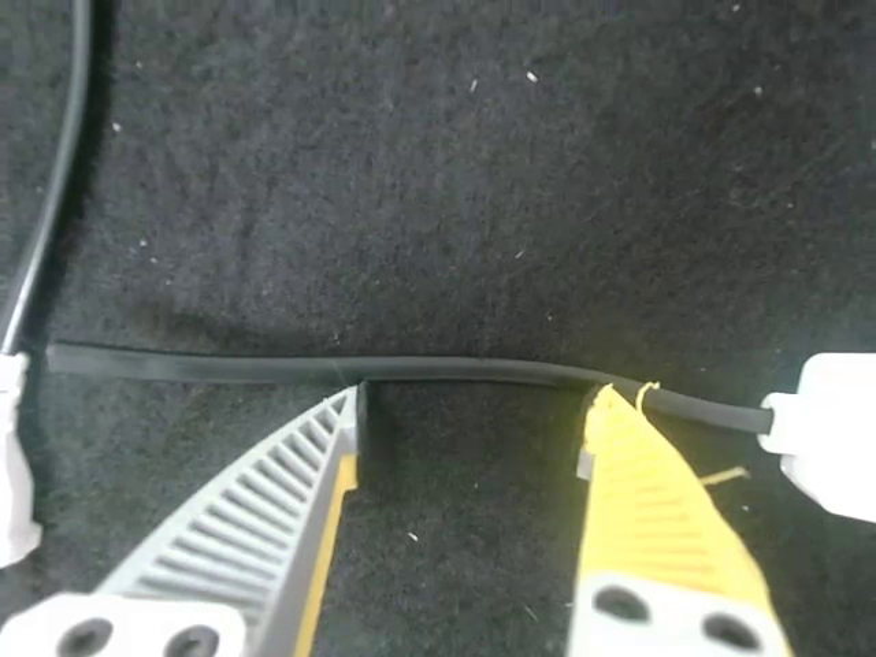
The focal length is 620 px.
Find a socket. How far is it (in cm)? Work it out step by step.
Location: (838, 435)
Edges: (816, 355), (816, 503)
Size in the image = 503 - 355 = 148 px
Physical size ~ 2.7 cm
Depth = focal length * physical size / size in the image = 620 * 2.7 / 148 = 11.3 cm
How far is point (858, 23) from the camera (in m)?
0.113
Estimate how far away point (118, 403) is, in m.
0.120
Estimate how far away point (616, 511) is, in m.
0.092
